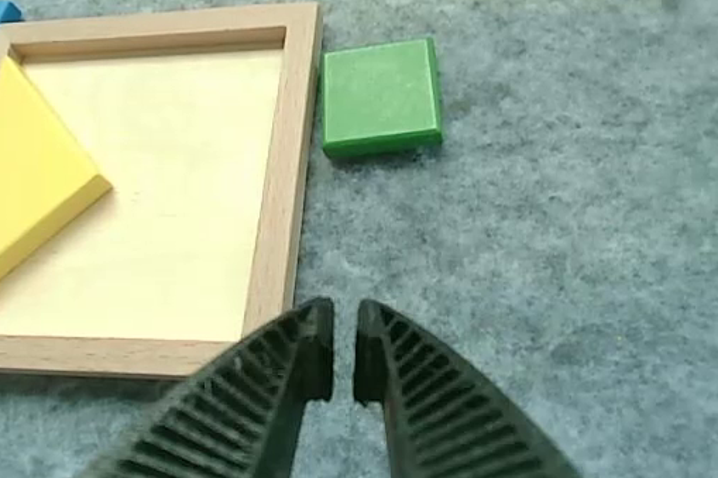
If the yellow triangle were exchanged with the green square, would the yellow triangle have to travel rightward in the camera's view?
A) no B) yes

B

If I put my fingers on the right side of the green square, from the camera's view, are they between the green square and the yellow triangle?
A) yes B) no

B

